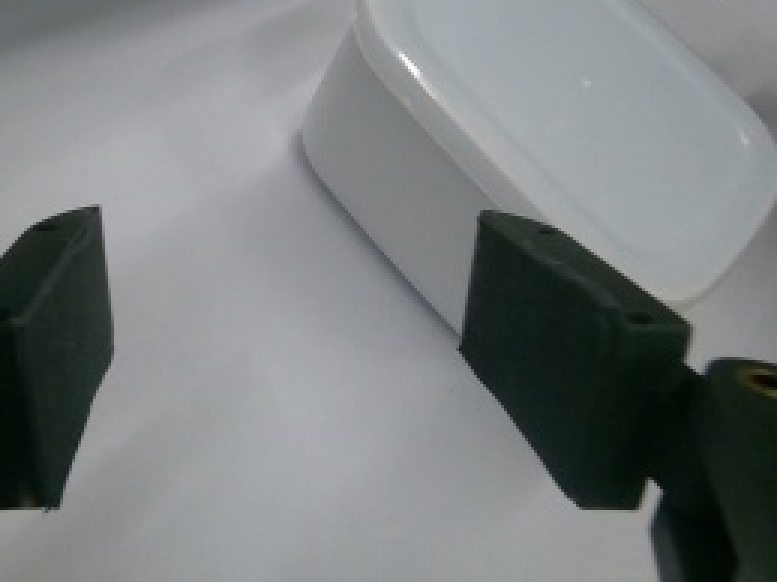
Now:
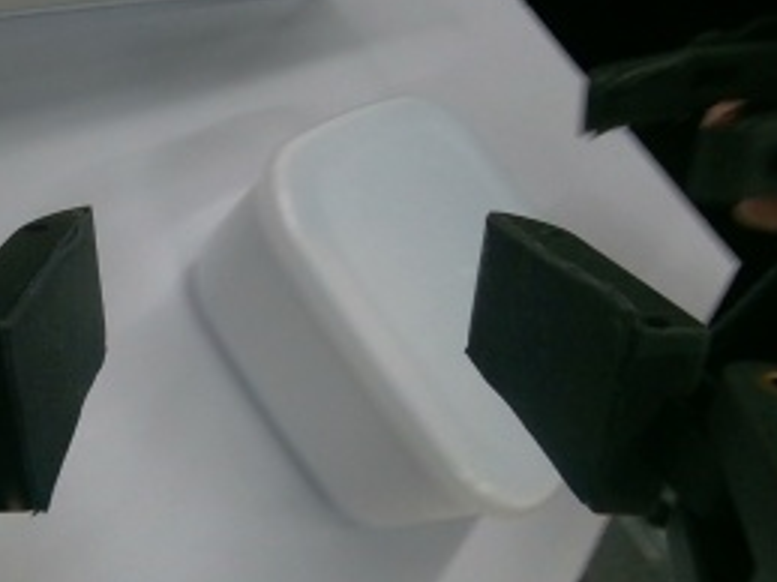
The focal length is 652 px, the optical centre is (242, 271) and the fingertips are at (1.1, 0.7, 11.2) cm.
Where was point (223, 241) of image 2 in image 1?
[325, 96]
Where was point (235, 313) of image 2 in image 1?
[346, 164]
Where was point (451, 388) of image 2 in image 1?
[599, 211]
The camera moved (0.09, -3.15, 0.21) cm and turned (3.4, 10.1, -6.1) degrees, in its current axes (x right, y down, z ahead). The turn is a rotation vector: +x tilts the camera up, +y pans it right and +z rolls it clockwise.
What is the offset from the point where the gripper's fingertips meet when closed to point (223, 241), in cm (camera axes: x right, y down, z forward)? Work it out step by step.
Match in image 1: (325, 96)
Lens distortion: small
With the camera's turn undone = (325, 96) rotated by (-3.4, -10.1, 6.1) degrees = (225, 142)
Shift in y = 142 - 241 = -99 px
Pixels from centre = 142 - 271 = -129 px
Depth = (focal length * move down - pixels from centre * move ahead) / shift = (652 * (-3.15) - (-129) * 0.21) / (-99) = (-2053.8 - (-27.09)) / (-99) = -2026.71 / (-99) = 20.5 cm
Right of the camera = (x - centre x) * depth / focal length = (223 - 242) * 20.5 / 652 = -0.6 cm
Down from the camera = (y - centre y) * depth / focal length = (241 - 271) * 20.5 / 652 = -0.9 cm
Offset = (right, down, depth) - fingertips = (-0.6, -0.9, 20.5) - (1.1, 0.7, 11.2) = (-1.7, -1.6, 9.3) cm
Is that point where the fingertips would close? no
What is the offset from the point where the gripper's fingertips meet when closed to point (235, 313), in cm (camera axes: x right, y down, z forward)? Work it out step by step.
Match in image 1: (346, 164)
Lens distortion: small
With the camera's turn undone = (346, 164) rotated by (-3.4, -10.1, 6.1) degrees = (239, 210)
Shift in y = 210 - 313 = -103 px
Pixels from centre = 210 - 271 = -61 px
Depth = (focal length * move down - pixels from centre * move ahead) / shift = (652 * (-3.15) - (-61) * 0.21) / (-103) = (-2053.8 - (-12.81)) / (-103) = -2040.99 / (-103) = 19.8 cm
Right of the camera = (x - centre x) * depth / focal length = (235 - 242) * 19.8 / 652 = -0.2 cm
Down from the camera = (y - centre y) * depth / focal length = (313 - 271) * 19.8 / 652 = 1.3 cm
Offset = (right, down, depth) - fingertips = (-0.2, 1.3, 19.8) - (1.1, 0.7, 11.2) = (-1.3, 0.6, 8.6) cm
Is that point where the fingertips would close? no
